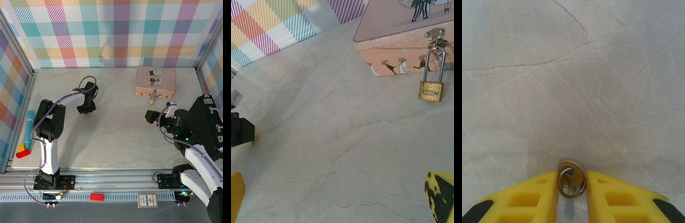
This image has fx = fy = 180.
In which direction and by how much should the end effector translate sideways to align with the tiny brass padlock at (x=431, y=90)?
5.4in right
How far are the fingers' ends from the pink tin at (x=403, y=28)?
9.5in
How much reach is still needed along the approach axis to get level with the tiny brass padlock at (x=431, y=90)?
6.8in
